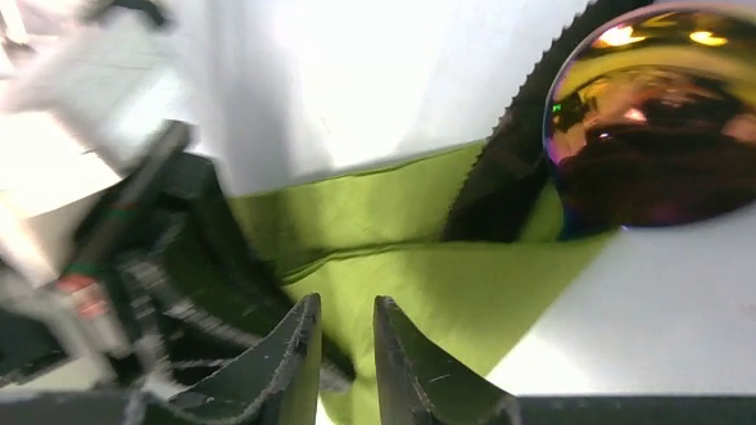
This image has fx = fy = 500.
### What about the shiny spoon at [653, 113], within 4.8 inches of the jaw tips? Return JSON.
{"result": true}

